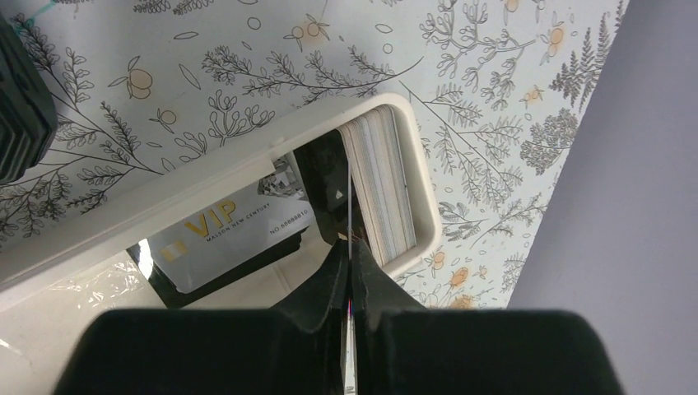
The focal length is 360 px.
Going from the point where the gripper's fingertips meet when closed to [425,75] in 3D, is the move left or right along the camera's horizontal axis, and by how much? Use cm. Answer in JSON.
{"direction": "right", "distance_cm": 4.9}

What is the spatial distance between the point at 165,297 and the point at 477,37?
9.94 inches

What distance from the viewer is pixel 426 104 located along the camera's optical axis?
0.786ft

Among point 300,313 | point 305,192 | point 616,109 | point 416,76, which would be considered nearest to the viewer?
point 300,313

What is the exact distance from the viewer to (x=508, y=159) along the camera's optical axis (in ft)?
0.96

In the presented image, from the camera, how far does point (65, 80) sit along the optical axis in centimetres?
15.4

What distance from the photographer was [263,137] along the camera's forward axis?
0.19m

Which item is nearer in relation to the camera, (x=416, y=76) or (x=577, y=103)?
(x=416, y=76)

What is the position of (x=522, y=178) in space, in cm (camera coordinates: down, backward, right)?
(-2.0, -31.1, 14.9)

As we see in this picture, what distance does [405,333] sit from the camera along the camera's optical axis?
3.2cm

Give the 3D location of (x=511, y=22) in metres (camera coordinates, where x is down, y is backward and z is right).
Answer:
(-0.124, -0.244, 0.110)

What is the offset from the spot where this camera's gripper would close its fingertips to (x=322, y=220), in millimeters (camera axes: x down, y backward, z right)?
(-7, -62, -17)

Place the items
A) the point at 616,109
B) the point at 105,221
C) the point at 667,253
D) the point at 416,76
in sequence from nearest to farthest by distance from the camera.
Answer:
1. the point at 105,221
2. the point at 416,76
3. the point at 667,253
4. the point at 616,109

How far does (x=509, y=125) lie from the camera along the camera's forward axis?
0.28 m

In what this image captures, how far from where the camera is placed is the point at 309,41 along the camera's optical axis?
19.2 centimetres

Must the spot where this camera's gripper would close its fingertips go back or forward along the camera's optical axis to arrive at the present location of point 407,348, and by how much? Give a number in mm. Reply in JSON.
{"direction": "back", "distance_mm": 118}

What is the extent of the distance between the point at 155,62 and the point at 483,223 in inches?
10.48

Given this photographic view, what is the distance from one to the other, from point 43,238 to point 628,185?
40.7 centimetres

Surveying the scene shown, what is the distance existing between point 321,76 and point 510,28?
14.4 cm

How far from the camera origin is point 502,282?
0.36m

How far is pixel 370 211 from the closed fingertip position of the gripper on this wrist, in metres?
0.04

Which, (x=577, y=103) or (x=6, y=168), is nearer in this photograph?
(x=6, y=168)

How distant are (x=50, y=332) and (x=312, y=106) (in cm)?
18.4

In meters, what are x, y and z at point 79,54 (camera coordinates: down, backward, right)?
(-0.064, -0.153, -0.119)

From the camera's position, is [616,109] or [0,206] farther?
[616,109]

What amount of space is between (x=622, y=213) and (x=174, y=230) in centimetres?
34.8

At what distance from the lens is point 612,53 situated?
0.30 meters
